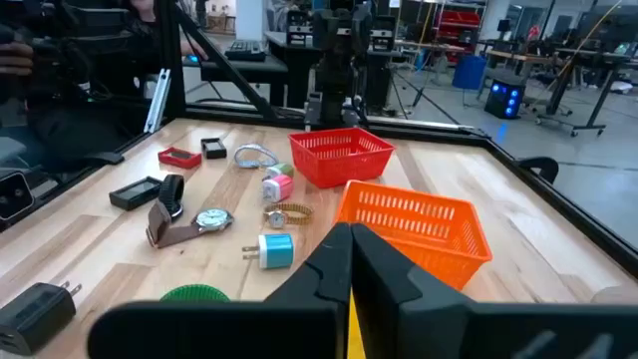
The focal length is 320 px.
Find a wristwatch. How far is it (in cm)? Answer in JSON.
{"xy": [199, 219], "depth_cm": 38.2}
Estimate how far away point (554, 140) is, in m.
3.987
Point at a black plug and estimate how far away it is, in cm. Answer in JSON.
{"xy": [41, 305], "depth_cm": 23.6}
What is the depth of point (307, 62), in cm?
112.4
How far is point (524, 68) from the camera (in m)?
4.846
